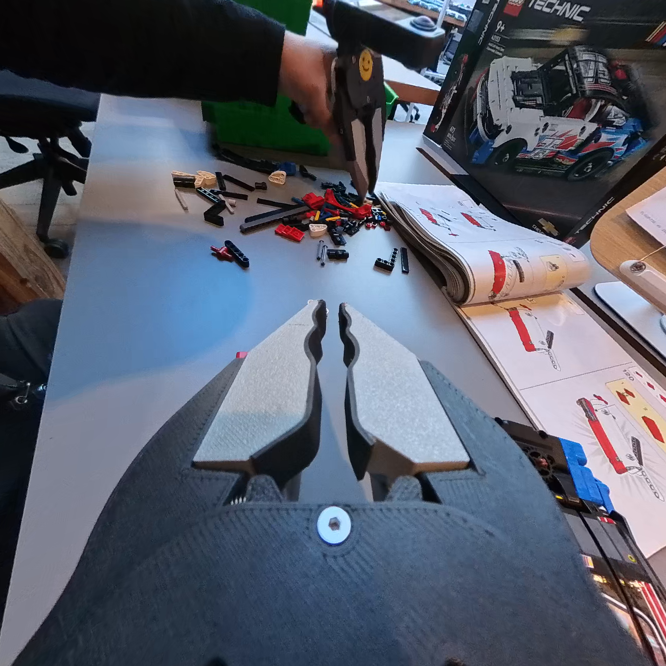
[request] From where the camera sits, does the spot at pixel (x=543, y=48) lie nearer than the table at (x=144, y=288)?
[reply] No.
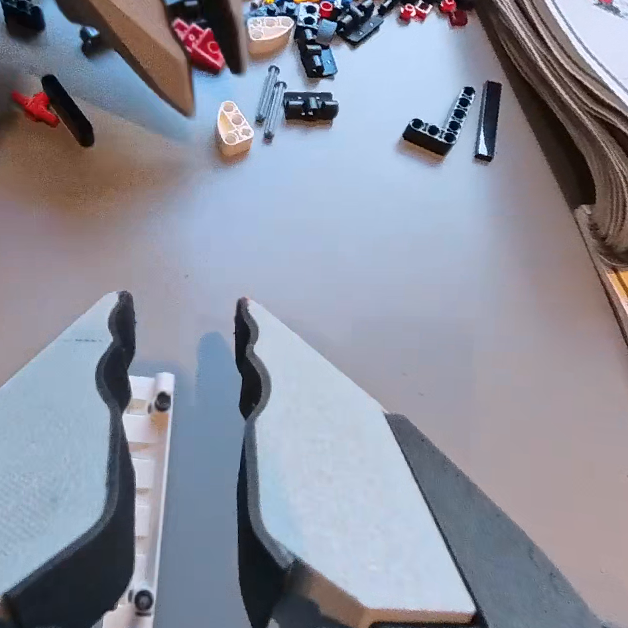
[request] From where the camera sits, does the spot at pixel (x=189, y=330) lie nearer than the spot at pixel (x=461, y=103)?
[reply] Yes.
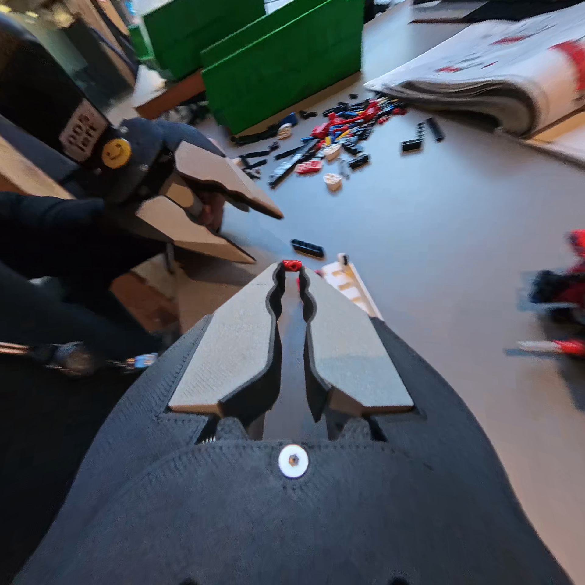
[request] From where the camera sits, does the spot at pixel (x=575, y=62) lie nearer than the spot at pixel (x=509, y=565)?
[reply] No.
